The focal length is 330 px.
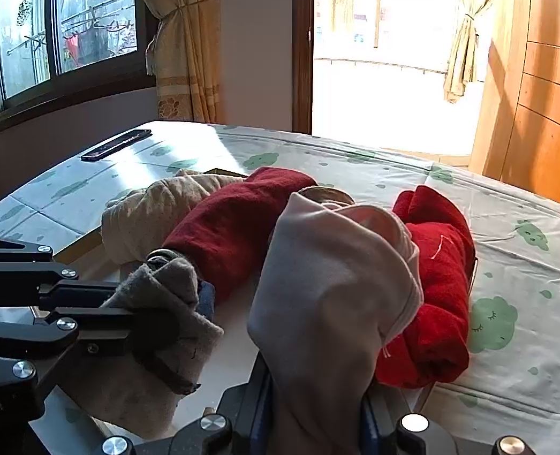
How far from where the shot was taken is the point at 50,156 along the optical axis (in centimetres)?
136.0

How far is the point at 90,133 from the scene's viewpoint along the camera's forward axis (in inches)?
50.48

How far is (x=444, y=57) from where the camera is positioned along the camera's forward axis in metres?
2.27

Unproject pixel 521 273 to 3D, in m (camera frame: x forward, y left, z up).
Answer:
(0.258, -0.234, -0.037)

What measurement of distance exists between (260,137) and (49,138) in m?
1.35

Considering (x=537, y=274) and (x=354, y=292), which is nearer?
(x=354, y=292)

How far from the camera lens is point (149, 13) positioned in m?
1.03

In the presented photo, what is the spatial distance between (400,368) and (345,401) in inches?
2.50

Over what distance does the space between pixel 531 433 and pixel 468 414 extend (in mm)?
49

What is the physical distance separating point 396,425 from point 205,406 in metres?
0.14

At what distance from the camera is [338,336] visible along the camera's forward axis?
0.09 m

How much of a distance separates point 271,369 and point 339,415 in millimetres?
24

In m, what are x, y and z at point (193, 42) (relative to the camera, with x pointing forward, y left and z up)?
(0.994, 0.311, 0.653)

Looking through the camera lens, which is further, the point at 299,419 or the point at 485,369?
the point at 485,369

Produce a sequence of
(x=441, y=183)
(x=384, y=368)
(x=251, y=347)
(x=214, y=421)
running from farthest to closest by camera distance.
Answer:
(x=441, y=183)
(x=251, y=347)
(x=384, y=368)
(x=214, y=421)

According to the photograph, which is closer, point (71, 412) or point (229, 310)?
point (71, 412)

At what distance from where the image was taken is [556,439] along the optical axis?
11.9cm

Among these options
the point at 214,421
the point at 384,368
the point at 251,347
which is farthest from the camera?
the point at 251,347

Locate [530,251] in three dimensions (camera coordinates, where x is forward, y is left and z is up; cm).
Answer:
(28.8, -27.4, -1.7)

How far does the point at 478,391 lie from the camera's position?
0.539 ft

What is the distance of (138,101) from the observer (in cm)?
119.4

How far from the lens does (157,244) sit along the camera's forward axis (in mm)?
273

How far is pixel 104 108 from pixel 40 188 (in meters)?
0.88
